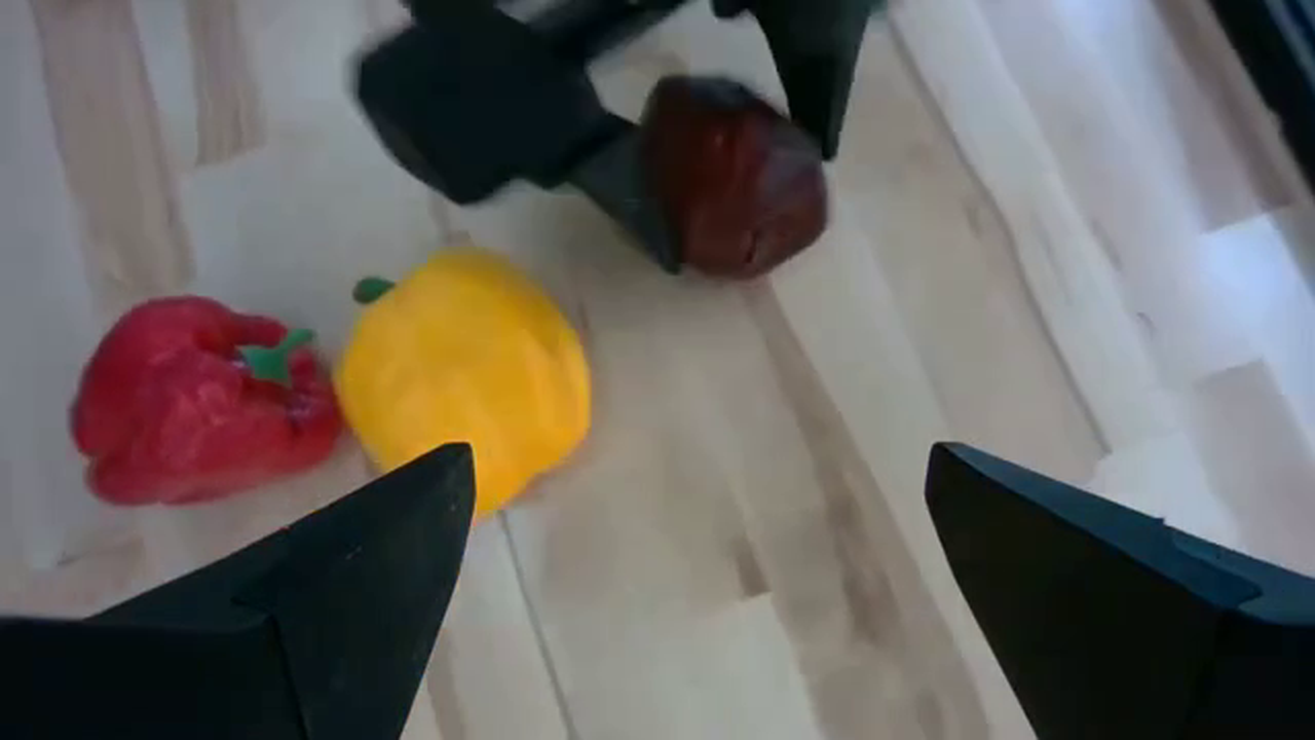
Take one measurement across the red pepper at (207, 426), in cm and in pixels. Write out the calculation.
Physical span ≈ 6.8 cm
Edges: (165, 300), (230, 495)
Span in the image = √((230 - 165)² + (495 - 300)²) = 206 px
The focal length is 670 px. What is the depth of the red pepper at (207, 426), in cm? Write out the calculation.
Depth = focal length · physical span / span in the image = 670 · 6.8 / 206 = 22.1 cm
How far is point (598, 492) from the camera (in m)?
0.258
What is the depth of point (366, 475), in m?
0.260
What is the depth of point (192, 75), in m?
0.289
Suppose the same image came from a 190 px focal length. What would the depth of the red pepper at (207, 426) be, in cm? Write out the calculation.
Depth = focal length · physical span / span in the image = 190 · 6.8 / 206 = 6.3 cm
